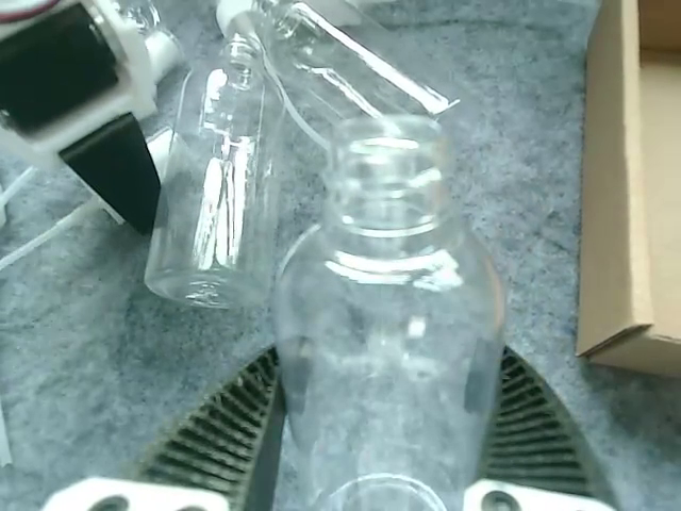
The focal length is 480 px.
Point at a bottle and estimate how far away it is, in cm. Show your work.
Pixel: (209, 202)
Opposite edges: (168, 160), (278, 180)
Size in the image = √((278 - 168)² + (180 - 160)²) = 112 px
Physical size ≈ 4.4 cm
Distance from the camera = focal length × physical size / size in the image = 480 × 4.4 / 112 = 18.9 cm
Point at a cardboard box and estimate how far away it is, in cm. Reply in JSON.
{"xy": [630, 293], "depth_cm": 13.3}
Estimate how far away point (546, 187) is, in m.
0.196
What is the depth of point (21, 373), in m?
0.177
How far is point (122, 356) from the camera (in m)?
0.178
